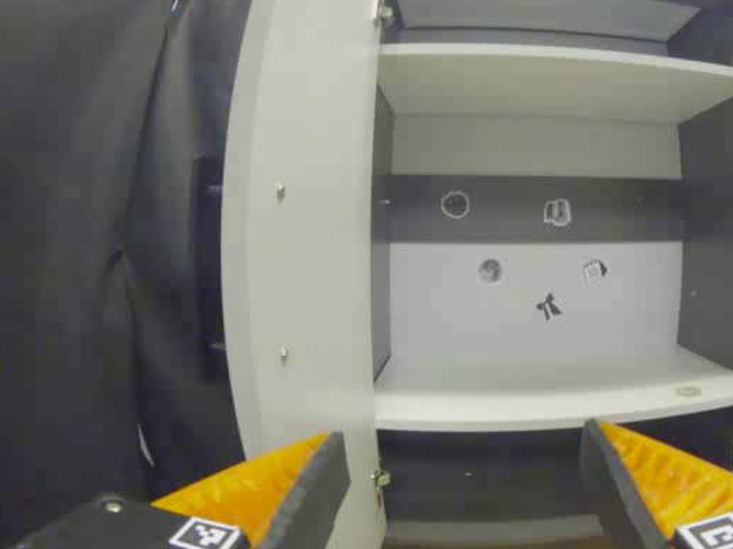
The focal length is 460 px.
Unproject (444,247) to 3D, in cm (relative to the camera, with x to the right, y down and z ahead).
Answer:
(11.8, -4.6, 67.8)

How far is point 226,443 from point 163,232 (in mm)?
533

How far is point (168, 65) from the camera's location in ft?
2.863

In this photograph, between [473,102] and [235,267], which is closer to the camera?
[235,267]

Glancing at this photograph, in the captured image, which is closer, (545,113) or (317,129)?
(317,129)

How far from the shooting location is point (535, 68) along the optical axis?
0.439m

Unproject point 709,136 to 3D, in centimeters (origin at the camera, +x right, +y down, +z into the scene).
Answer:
(48.3, -21.4, 47.5)

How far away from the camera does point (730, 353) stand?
1.468 feet

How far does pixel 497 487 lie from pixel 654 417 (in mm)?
275

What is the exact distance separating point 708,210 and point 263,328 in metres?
0.616

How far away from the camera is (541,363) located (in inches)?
24.95

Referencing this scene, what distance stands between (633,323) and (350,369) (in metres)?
0.513

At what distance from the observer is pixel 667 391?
437mm

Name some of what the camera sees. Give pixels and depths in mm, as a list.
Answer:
- shoe cabinet [550,167]: 634 mm

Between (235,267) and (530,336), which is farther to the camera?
(530,336)

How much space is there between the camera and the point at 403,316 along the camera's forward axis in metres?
0.702

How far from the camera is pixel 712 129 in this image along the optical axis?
467mm

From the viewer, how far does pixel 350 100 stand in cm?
35.2
